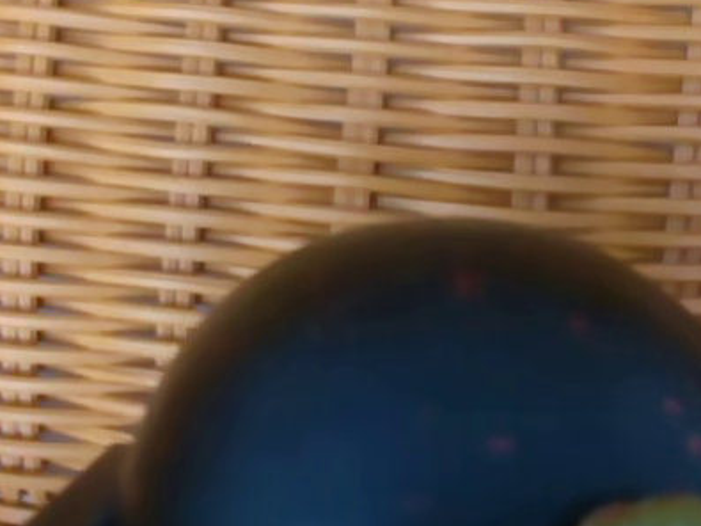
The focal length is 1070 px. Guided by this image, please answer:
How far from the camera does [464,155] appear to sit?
190 millimetres

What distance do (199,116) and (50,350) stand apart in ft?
0.169

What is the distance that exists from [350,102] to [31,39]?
2.29 inches

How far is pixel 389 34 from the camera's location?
190 millimetres

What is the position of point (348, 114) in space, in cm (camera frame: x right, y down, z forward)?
(0.0, -2.7, 19.2)

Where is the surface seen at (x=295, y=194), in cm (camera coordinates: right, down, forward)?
(-1.0, -1.2, 19.5)

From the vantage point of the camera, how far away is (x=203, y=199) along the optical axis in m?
0.198

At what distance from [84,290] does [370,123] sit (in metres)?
0.061

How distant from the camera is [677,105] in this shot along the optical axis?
18.6cm

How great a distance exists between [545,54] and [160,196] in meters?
0.074

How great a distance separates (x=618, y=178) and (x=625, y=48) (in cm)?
2.3

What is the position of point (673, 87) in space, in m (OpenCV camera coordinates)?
(0.057, -0.031, 0.186)

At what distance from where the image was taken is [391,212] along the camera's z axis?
19.3 cm

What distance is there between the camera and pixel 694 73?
7.31 inches

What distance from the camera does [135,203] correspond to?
198 millimetres

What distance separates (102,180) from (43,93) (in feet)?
0.060

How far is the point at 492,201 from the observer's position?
191mm

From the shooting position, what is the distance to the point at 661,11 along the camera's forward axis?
7.29 inches
